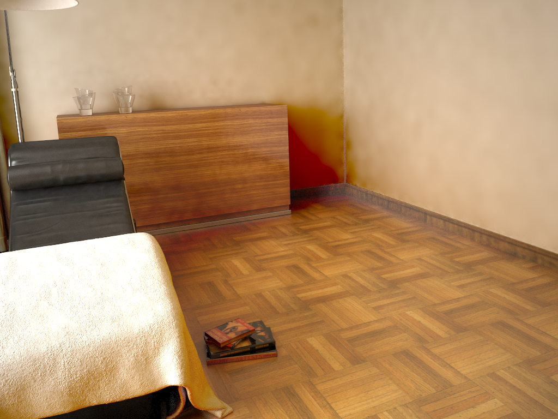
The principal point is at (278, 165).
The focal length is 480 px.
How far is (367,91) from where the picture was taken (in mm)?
4171

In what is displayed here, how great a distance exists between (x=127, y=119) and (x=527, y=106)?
8.33 feet

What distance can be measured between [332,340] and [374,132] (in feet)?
7.90

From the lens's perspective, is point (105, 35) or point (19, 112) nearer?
point (19, 112)

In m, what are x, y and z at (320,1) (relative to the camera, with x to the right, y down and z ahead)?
(0.37, -1.46, 4.28)

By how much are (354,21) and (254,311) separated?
9.39 feet

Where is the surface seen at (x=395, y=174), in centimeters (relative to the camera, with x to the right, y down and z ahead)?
(95, 7, 391)

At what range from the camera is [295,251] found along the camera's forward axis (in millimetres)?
3112

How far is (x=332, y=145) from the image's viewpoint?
4542 millimetres

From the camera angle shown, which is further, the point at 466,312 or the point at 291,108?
the point at 291,108

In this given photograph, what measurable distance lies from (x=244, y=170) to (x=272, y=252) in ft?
2.83

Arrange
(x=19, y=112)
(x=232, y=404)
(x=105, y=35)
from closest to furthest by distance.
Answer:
(x=232, y=404)
(x=19, y=112)
(x=105, y=35)

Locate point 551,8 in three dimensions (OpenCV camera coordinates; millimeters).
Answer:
(1437, -830, 2536)

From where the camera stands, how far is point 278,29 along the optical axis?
416cm

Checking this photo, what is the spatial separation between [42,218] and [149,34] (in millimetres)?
1853

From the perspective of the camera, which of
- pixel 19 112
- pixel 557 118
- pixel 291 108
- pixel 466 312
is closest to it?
pixel 466 312

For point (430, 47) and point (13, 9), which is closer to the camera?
point (13, 9)

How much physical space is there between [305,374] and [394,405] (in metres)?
0.35

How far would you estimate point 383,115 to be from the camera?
399 cm

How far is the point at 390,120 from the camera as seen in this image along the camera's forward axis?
12.8 ft

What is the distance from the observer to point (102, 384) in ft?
4.58

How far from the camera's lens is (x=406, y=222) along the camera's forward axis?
3.63m

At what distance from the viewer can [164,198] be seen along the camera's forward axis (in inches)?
139
